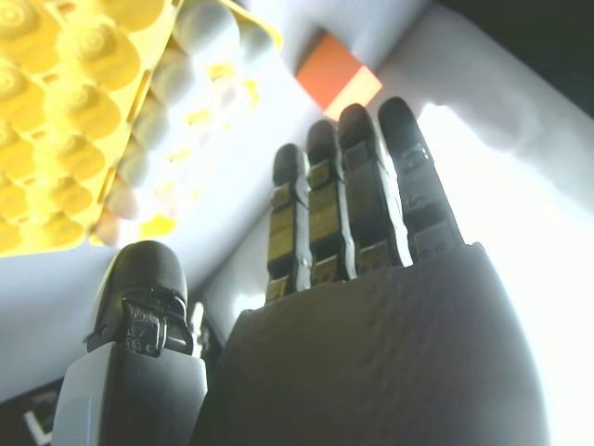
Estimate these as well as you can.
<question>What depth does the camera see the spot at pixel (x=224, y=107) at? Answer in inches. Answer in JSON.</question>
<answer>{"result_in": 9.8}</answer>
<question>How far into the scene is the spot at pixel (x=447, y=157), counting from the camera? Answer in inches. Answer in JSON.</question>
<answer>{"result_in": 19.9}</answer>
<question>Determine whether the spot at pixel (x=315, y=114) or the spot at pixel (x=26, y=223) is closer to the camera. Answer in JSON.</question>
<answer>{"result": "spot at pixel (x=26, y=223)"}</answer>
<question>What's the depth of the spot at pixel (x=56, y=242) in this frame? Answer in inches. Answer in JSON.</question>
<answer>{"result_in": 9.5}</answer>
